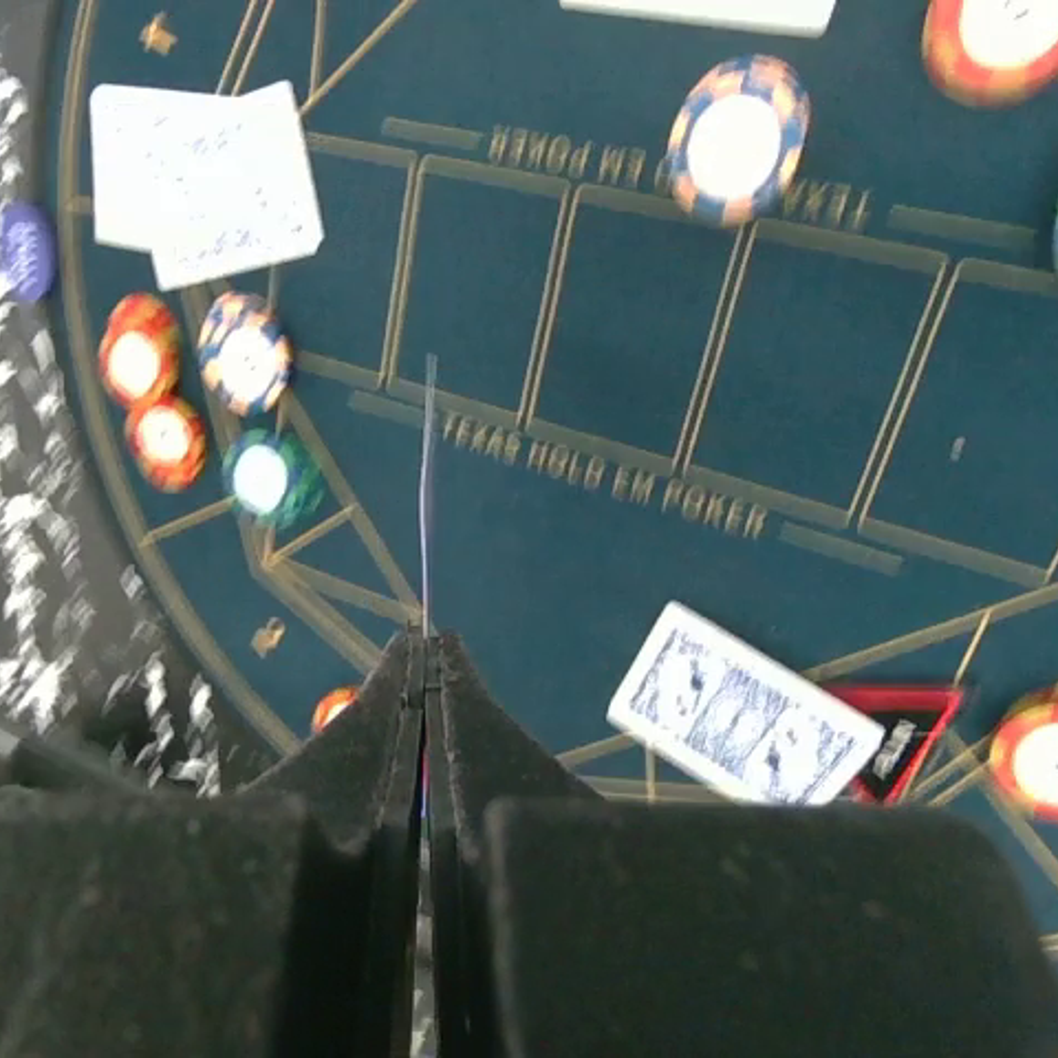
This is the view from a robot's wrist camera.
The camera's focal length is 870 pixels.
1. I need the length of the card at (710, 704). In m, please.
0.090 meters
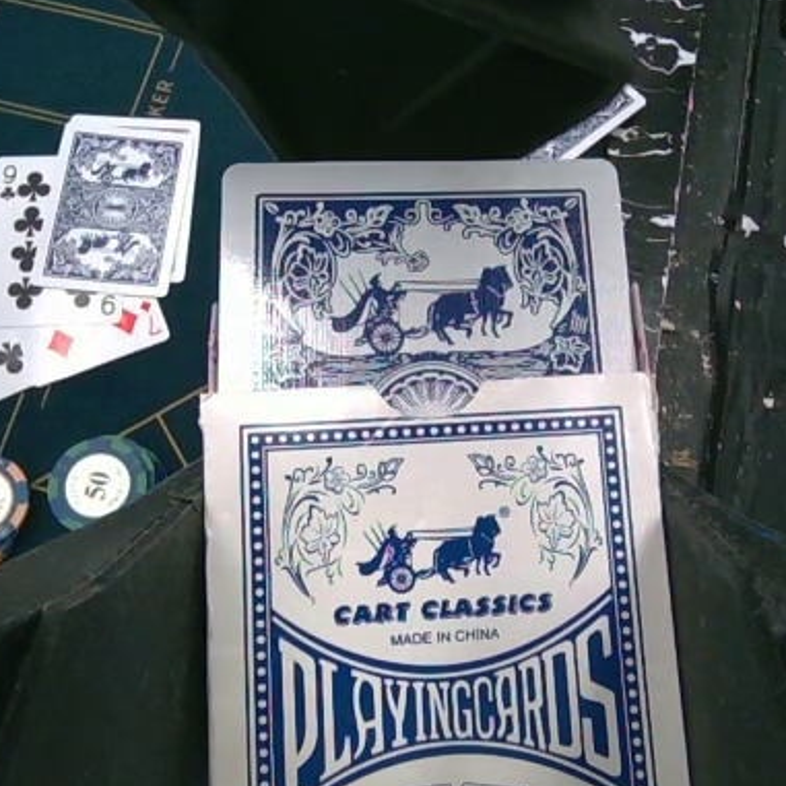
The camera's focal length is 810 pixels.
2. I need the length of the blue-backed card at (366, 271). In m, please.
0.061 meters
